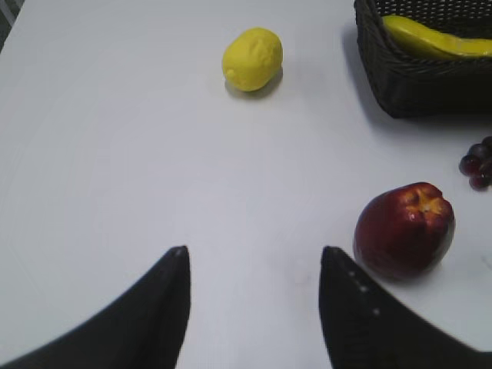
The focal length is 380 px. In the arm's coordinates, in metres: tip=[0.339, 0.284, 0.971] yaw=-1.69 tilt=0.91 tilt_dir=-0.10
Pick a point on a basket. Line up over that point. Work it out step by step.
Basket: pixel (415, 81)
Spot straight below the gripper: (257, 353)
Error right in the image ≈ 0.146 m
Error up in the image ≈ 0.220 m
Image right, in the arm's axes = (cos(yaw), sin(yaw)) = (cos(-1.69), sin(-1.69)) = (-0.119, -0.993)
Image up, in the arm's axes = (-sin(yaw), cos(yaw)) = (0.993, -0.119)
Move = error right × image right + error up × image up = 0.146 × (-0.119, -0.993) + 0.220 × (0.993, -0.119) = (0.201, -0.171) m
Goal = tip + move = (0.339, 0.284) + (0.201, -0.171) = (0.540, 0.113) m
Distance to move = √(0.201² + (-0.171)²) = 0.264 m
Lined up before the move (within 0.02 m)? 0.264 ≥ 0.02, so no
